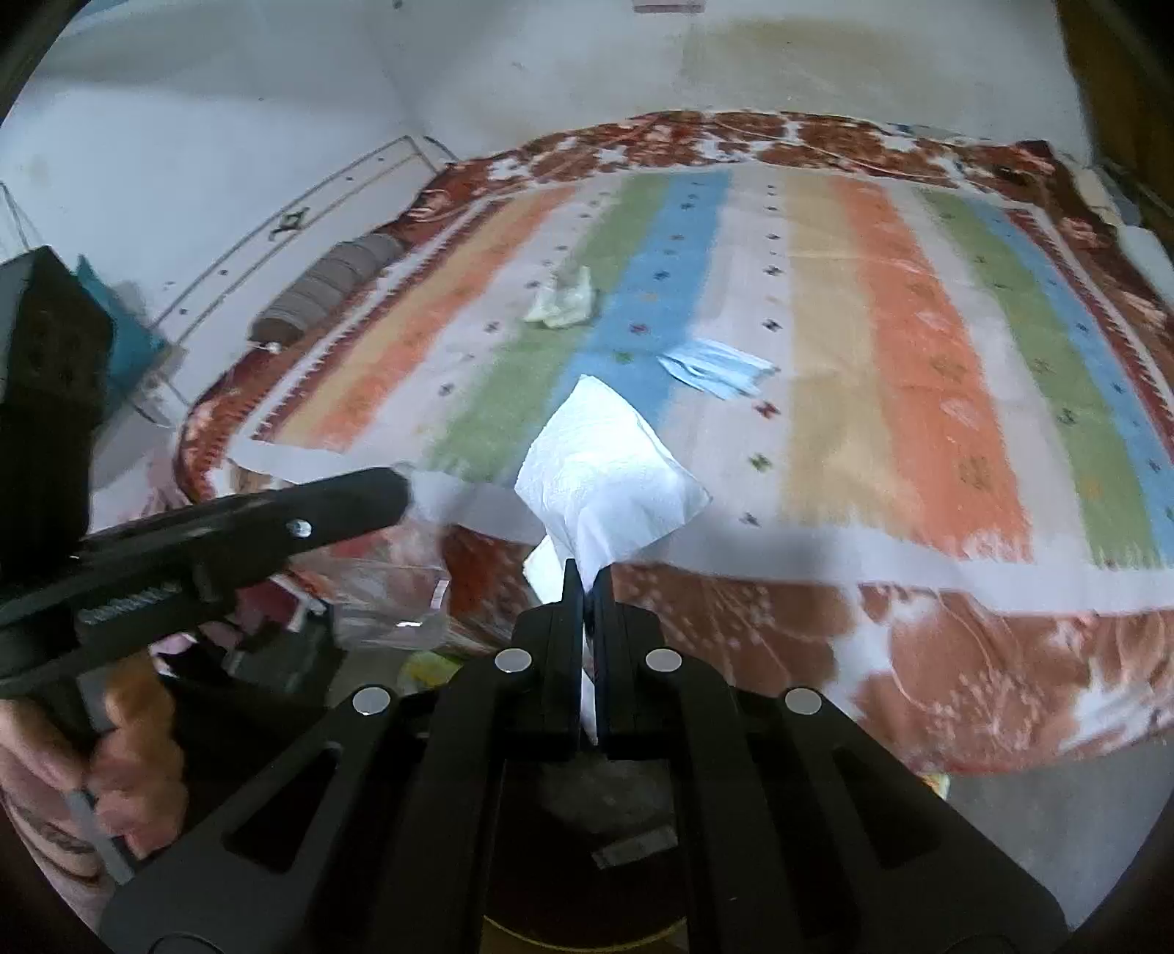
**Is less or more of the grey rolled cushion at (323, 290) found on the photo's right half than on its left half?**
less

**If someone said the white tissue at (602, 470) is nearer the camera than the packet at (635, 845), would they be wrong or right?**
right

**If the image were cropped to keep only x >= width / 2, would the grey rolled cushion at (323, 290) be cut out?**
yes

